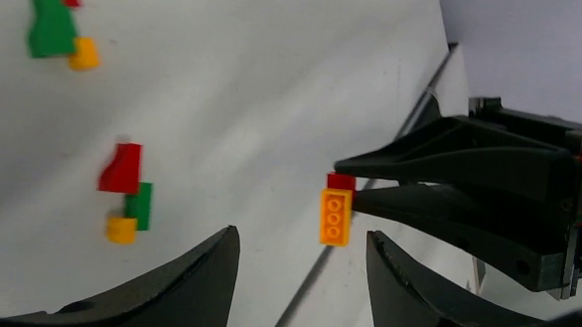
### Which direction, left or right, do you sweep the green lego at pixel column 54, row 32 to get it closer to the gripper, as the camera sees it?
right

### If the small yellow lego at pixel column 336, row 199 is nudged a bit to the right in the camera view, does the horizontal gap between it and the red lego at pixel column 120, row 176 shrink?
no

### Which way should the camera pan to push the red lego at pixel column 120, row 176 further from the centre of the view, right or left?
right

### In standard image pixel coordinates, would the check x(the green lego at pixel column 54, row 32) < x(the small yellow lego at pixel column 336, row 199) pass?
yes

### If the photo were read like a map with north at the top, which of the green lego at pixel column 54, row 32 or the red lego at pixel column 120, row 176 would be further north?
the green lego

